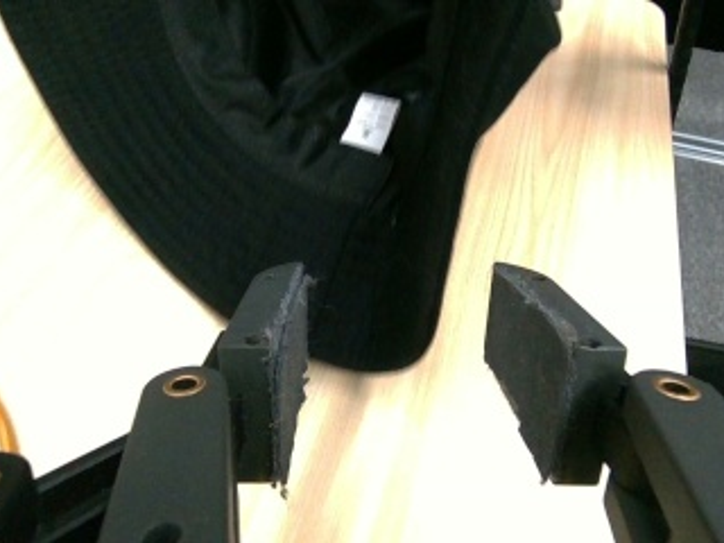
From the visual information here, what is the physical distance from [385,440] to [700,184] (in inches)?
51.31

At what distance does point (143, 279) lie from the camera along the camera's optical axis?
0.23 meters

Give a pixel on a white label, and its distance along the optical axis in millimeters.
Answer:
(369, 121), 276 millimeters

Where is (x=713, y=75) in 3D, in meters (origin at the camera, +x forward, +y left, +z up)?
(1.436, -1.026, 0.572)

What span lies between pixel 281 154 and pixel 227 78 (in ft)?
0.21

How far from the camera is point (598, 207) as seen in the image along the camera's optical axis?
0.25 meters

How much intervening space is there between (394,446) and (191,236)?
0.14 meters

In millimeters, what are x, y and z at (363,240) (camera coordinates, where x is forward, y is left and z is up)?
(235, 0, 15)

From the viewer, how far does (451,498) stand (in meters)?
0.18

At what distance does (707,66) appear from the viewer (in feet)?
4.79

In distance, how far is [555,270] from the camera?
0.761 ft

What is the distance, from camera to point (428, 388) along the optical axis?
7.85 inches

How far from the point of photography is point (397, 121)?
274 mm

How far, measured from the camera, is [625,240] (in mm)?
242

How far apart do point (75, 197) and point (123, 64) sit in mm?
83

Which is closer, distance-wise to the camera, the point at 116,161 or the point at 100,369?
the point at 100,369

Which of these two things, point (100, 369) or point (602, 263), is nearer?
point (100, 369)

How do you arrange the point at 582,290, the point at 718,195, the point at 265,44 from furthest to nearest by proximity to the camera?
the point at 718,195 → the point at 265,44 → the point at 582,290
